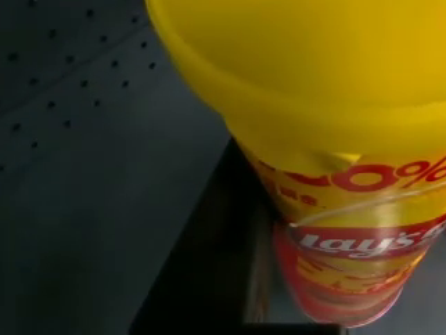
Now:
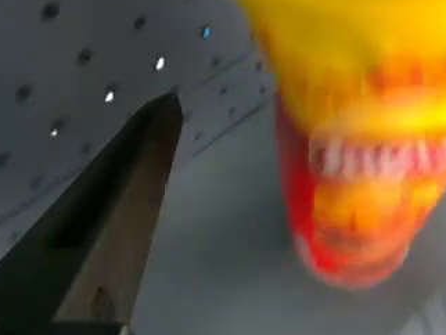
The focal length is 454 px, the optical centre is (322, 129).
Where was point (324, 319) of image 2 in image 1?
hidden
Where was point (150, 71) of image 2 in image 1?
out of view
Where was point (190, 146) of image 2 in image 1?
hidden
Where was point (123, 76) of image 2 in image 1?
out of view
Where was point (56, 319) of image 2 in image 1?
on the gripper
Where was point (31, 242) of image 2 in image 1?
on the gripper
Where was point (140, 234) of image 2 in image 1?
on the gripper
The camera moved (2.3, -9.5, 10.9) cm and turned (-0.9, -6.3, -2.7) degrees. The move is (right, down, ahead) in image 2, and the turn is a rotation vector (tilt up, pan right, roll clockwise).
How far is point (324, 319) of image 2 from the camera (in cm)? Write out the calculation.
In image 1: hidden, so can't triangulate
Estimated depth: about 23.3 cm
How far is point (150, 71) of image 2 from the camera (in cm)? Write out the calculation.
In image 1: out of view, so can't triangulate
Estimated depth: about 21.2 cm
